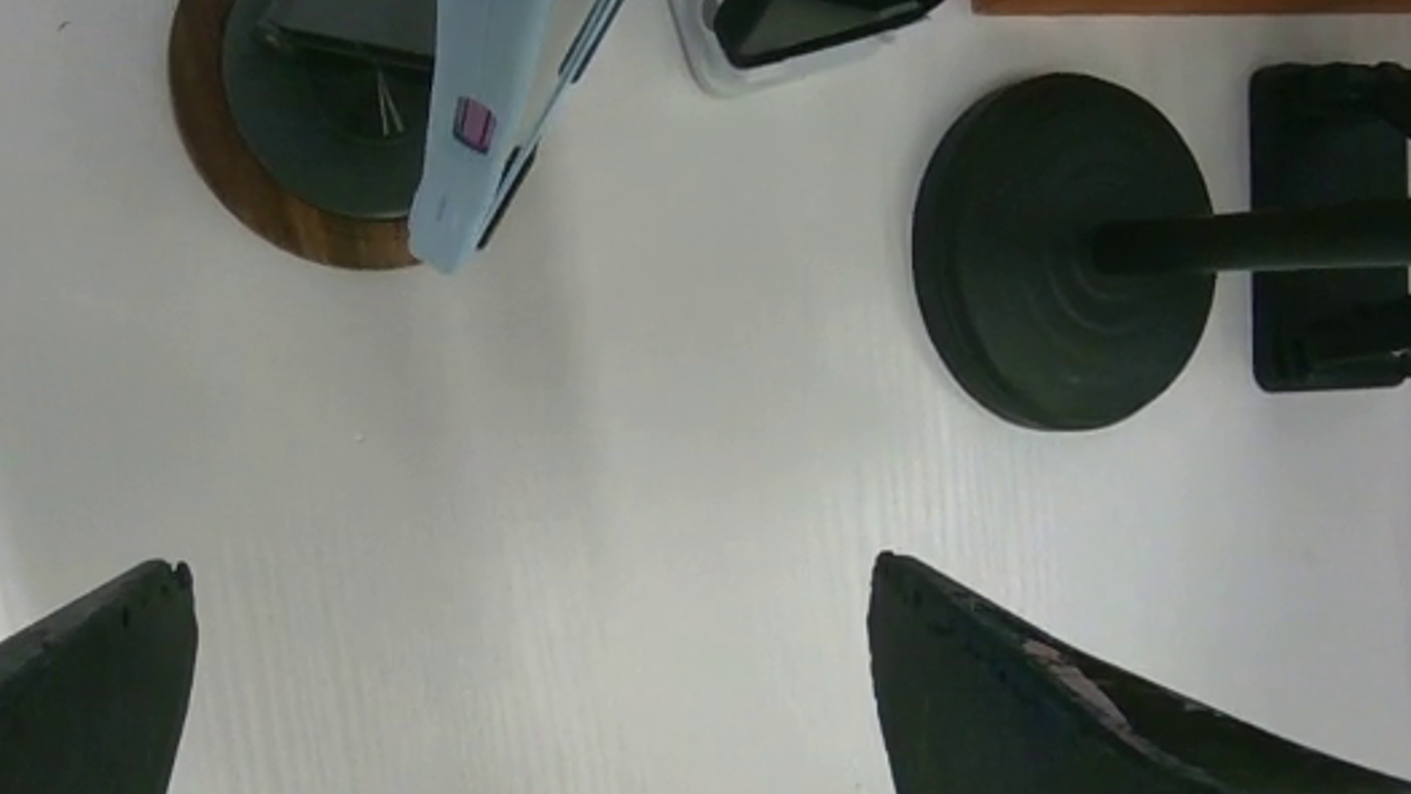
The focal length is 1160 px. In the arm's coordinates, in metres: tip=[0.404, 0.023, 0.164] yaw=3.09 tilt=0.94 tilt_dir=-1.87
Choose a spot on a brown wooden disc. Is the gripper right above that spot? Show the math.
Brown wooden disc: pixel (352, 242)
Spot straight below the gripper: (340, 516)
Offset right in the image ≈ 0.001 m
Offset up in the image ≈ 0.068 m
Image right, in the arm's axes = (cos(yaw), sin(yaw)) = (cos(3.09), sin(3.09)) = (-0.999, 0.052)
Image up, in the arm's axes = (-sin(yaw), cos(yaw)) = (-0.052, -0.999)
Move = offset right * image right + offset up * image up = 0.001 * (-0.999, 0.052) + 0.068 * (-0.052, -0.999) = (-0.005, -0.068) m
Target = tip + move = (0.404, 0.023) + (-0.005, -0.068) = (0.399, -0.045) m
Distance to move = sqrt((-0.005)^2 + (-0.068)^2) = 0.068 m
Lined up (within 0.02 m)? 0.068 >= 0.02, so no
